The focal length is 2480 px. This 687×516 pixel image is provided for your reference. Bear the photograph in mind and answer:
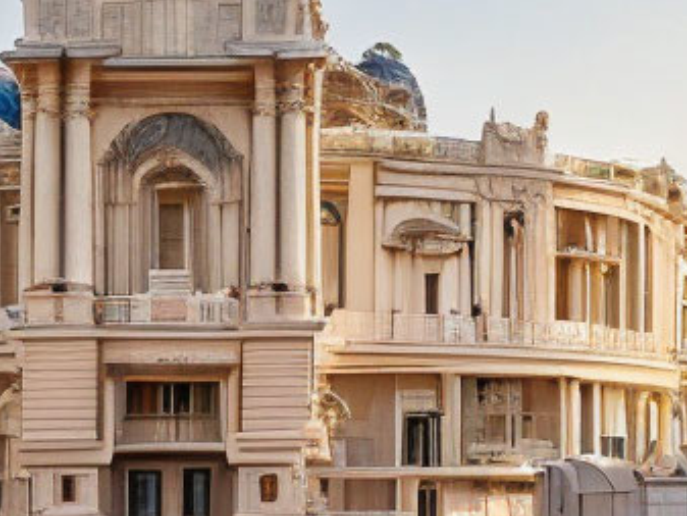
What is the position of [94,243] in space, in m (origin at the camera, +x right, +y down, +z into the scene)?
(-7.81, -0.44, 77.61)

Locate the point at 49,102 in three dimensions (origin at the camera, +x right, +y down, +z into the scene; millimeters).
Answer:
(-9115, -4805, 76512)

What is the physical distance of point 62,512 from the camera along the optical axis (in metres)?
74.1

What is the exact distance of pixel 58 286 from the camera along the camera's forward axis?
75667 millimetres

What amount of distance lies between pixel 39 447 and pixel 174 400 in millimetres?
6010

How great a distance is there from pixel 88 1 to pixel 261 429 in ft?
47.5

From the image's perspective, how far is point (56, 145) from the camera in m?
76.6

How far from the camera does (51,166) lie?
251ft

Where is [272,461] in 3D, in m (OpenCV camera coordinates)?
(-2.15, 6.11, 74.74)

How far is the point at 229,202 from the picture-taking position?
3105 inches

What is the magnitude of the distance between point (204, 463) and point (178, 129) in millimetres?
10603

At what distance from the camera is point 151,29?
254 ft

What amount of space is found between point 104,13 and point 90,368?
444 inches

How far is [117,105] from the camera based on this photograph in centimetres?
7801

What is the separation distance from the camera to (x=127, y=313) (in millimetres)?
76082

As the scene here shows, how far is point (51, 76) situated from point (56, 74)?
6.2 inches

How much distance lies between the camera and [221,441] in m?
76.8

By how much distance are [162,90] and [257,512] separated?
540 inches
